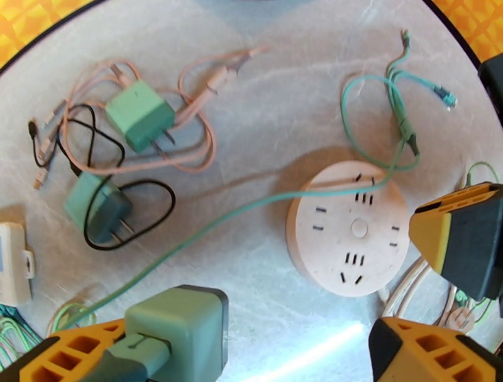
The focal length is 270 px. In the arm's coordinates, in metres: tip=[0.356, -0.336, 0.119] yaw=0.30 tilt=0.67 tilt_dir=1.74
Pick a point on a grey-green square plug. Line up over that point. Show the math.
Grey-green square plug: pixel (178, 330)
Going straight down, the gripper lands at: (241, 290)
Gap right in the picture ≈ -0.026 m
Gap up in the picture ≈ 0.007 m, after correcting for the viewing angle (in raw pixels, the point is below the landing spot)
Picture right, in the arm's axes = (cos(yaw), sin(yaw)) = (cos(0.30), sin(0.30)) = (0.955, 0.296)
Picture up, in the arm's axes = (-sin(yaw), cos(yaw)) = (-0.296, 0.955)
Move = gap right × picture right + gap up × picture up = -0.026 × (0.955, 0.296) + 0.007 × (-0.296, 0.955) = (-0.027, -0.001) m
Goal = tip + move = (0.356, -0.336) + (-0.027, -0.001) = (0.329, -0.337) m
Distance to move = √((-0.027)² + (-0.001)²) = 0.027 m
Lined up already (within 0.02 m)? 0.027 ≥ 0.02, so no
